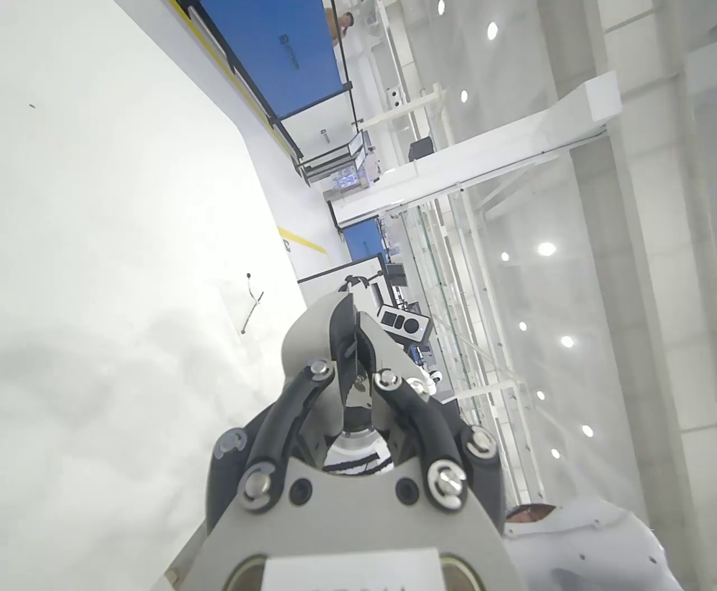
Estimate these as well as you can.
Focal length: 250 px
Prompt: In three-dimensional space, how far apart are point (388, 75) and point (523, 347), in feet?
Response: 15.9 feet.

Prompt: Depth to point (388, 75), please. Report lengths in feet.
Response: 13.2 feet.

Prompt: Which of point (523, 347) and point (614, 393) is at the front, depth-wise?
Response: Point (614, 393).

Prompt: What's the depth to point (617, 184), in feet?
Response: 8.2 feet.

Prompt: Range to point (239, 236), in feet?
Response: 1.4 feet.

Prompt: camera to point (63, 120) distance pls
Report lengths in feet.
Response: 0.7 feet.

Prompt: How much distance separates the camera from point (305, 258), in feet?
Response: 6.8 feet.

